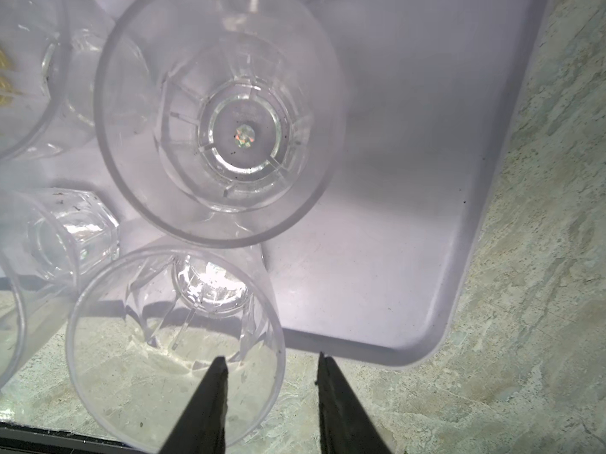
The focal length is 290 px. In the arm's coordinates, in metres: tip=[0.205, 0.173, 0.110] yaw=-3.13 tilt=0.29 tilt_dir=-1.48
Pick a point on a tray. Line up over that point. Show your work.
Tray: at (432, 24)
Spot straight below the gripper: (270, 259)
Gap right in the picture ~ 0.095 m
Gap up in the picture ~ 0.137 m
Picture right, in the arm's axes = (cos(yaw), sin(yaw)) = (cos(-3.13), sin(-3.13)) = (-1.000, -0.012)
Picture up, in the arm's axes = (-sin(yaw), cos(yaw)) = (0.012, -1.000)
Move = gap right * picture right + gap up * picture up = 0.095 * (-1.000, -0.012) + 0.137 * (0.012, -1.000) = (-0.093, -0.138) m
Target = tip + move = (0.205, 0.173) + (-0.093, -0.138) = (0.112, 0.035) m
Distance to move = sqrt((-0.093)**2 + (-0.138)**2) = 0.166 m
Lined up before the move (within 0.02 m)? 0.166 >= 0.02, so no
